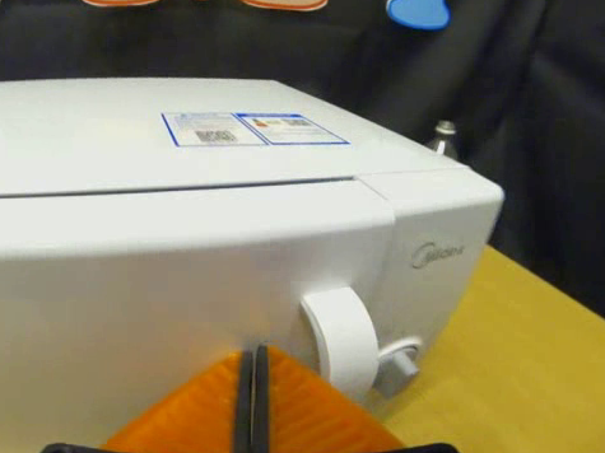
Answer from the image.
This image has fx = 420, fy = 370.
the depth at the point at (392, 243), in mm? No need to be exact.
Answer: 141 millimetres.
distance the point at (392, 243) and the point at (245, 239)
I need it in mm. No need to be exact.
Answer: 56 millimetres.
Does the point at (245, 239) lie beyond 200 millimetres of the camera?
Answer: No.
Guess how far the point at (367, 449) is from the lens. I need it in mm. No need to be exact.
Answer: 88 millimetres.
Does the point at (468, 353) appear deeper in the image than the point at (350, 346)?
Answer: Yes.
